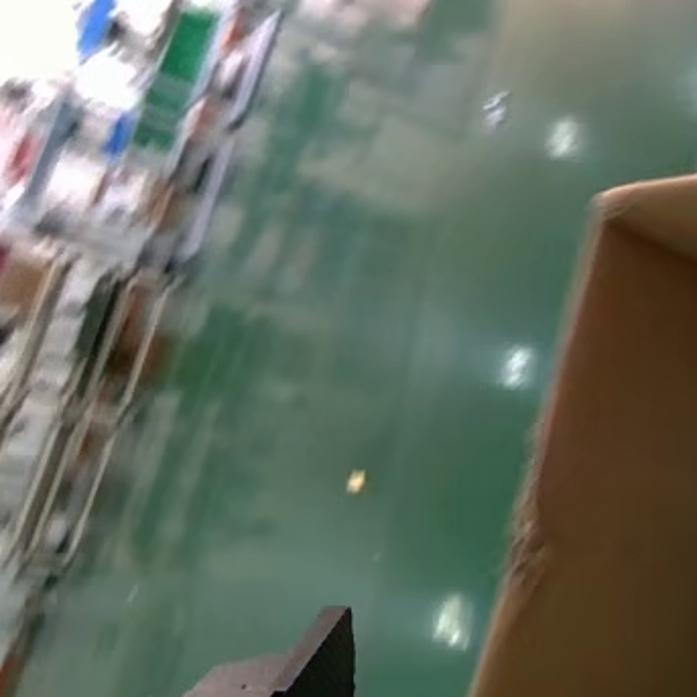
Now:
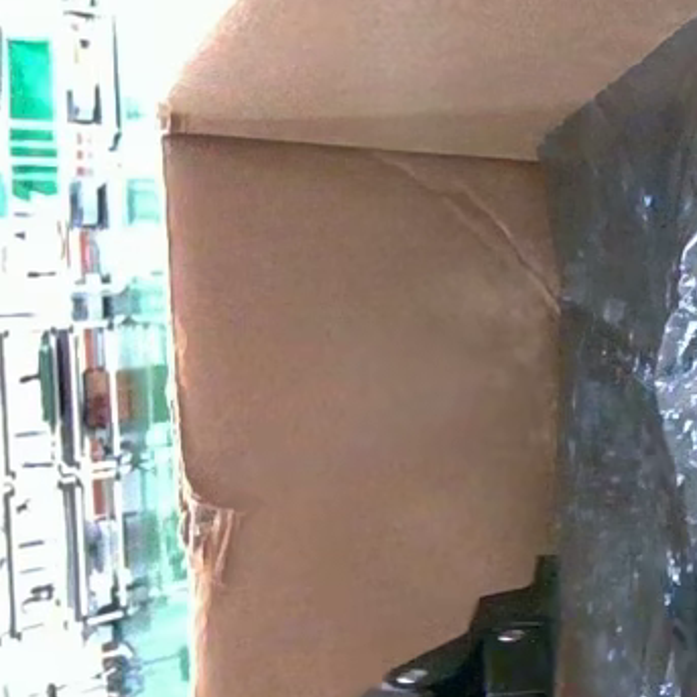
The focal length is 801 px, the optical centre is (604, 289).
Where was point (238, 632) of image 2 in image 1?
[520, 659]
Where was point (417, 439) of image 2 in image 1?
[685, 535]
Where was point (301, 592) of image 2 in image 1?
[571, 640]
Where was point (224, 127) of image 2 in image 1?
[652, 228]
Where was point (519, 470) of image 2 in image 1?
out of view
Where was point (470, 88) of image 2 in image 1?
out of view
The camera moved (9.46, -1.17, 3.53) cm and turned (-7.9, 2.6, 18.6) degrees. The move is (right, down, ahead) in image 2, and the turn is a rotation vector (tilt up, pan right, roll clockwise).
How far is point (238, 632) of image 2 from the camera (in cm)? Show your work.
In image 1: (520, 659)
Lens distortion: small
Corrected for the turn = (520, 659) rotated by (7.9, -2.6, -18.6) degrees = (588, 547)
Shift in x = 588 − 238 = 350 px
Pixels from centre = 588 − 604 = -16 px
Depth = (focal length × move right − pixels from centre × move ahead) ÷ shift = (801 × 9.46 − (-16) × 3.53) ÷ 350 = (7577.46 − (-56.48)) ÷ 350 = 7633.94 ÷ 350 = 21.8 cm
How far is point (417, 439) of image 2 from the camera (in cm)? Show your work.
In image 1: (685, 535)
Lens distortion: small
Corrected for the turn = (685, 535) rotated by (7.9, -2.6, -18.6) degrees = (701, 388)
Shift in x = 701 − 417 = 284 px
Pixels from centre = 701 − 604 = 97 px
Depth = (focal length × move right − pixels from centre × move ahead) ÷ shift = (801 × 9.46 − 97 × 3.53) ÷ 284 = (7577.46 − 342.41) ÷ 284 = 7235.05 ÷ 284 = 25.5 cm
